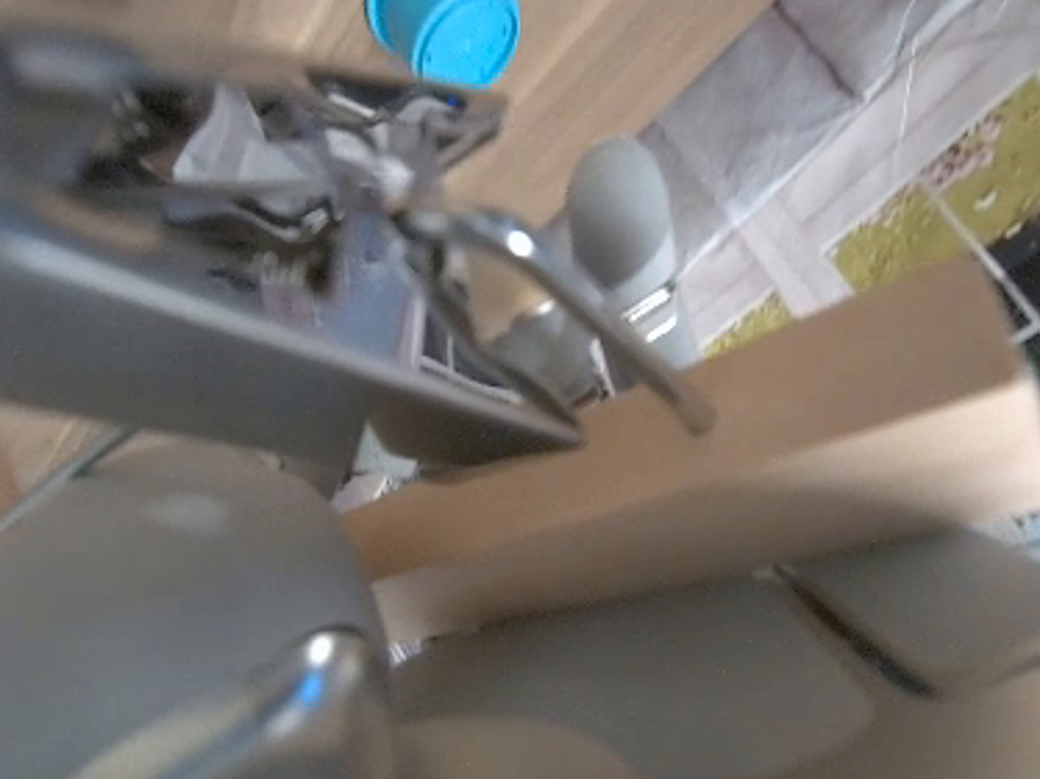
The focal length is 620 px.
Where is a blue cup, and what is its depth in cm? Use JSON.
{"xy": [440, 1], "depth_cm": 28.5}
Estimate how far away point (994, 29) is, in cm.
40.5
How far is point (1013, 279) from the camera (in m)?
0.406
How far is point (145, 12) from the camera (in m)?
0.263
